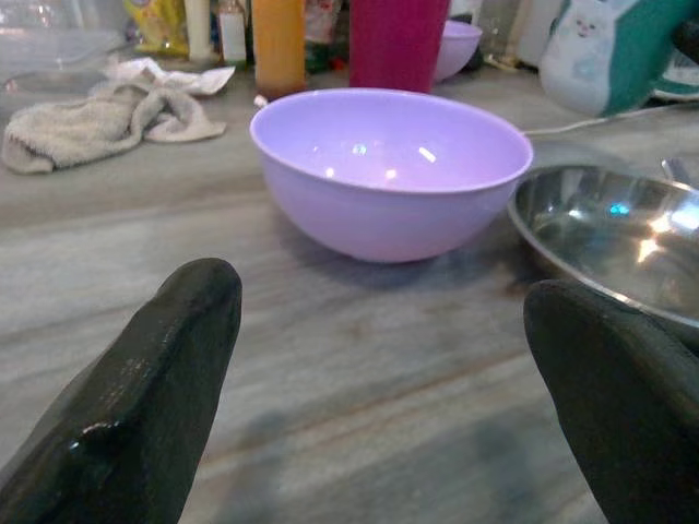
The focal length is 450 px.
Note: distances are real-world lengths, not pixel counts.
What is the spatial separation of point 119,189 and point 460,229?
0.722 feet

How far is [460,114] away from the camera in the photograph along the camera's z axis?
0.269 m

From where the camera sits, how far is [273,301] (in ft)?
0.677

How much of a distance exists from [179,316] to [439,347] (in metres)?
0.138

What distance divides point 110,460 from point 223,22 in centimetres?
56.5

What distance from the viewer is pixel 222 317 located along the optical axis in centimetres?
8.6

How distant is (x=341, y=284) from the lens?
0.719 ft

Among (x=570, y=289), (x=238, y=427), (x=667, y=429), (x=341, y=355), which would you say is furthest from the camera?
(x=341, y=355)

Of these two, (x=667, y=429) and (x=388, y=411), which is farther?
(x=388, y=411)

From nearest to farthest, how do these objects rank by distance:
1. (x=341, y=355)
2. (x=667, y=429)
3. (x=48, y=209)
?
(x=667, y=429) → (x=341, y=355) → (x=48, y=209)

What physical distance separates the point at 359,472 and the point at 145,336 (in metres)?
0.103

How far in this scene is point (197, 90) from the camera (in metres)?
0.442

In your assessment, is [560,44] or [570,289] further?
[560,44]

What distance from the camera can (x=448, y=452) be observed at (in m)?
0.150

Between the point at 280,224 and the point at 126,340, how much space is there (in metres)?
0.200

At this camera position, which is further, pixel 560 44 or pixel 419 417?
pixel 560 44

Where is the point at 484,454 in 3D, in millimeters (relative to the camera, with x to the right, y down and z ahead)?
(45, 66, 150)

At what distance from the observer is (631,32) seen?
256 mm

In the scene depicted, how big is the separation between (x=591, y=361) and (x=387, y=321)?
0.126m

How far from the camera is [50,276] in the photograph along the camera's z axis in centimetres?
21.0

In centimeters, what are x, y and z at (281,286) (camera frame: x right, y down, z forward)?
(-3.5, 1.3, 21.6)

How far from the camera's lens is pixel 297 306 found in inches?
8.05

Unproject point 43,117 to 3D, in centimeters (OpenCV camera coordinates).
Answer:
(-22.4, -10.3, 31.7)
